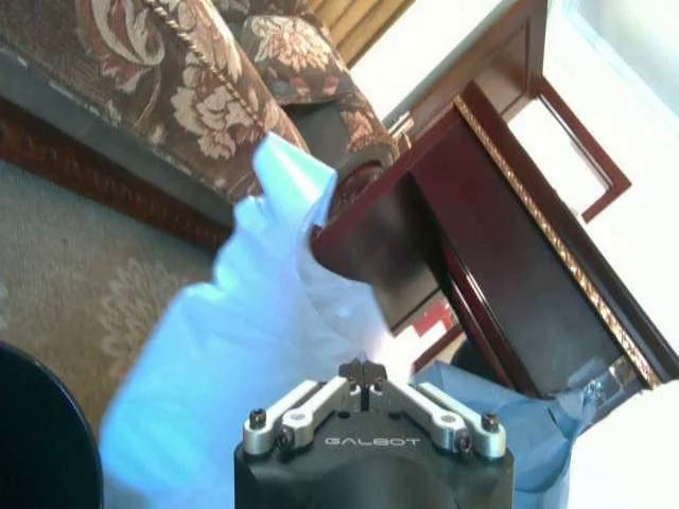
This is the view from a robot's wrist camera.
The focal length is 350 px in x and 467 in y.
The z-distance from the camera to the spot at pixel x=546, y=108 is 9 ft.
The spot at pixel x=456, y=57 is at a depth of 8 ft.
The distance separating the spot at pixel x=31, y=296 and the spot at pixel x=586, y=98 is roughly 11 ft.
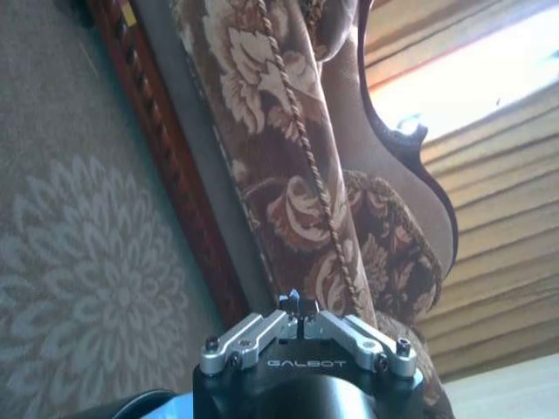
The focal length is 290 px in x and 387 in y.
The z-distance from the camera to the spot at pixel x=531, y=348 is 9 ft.
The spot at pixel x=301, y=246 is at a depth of 2 ft.
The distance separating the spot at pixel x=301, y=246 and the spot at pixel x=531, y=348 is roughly 10 ft.
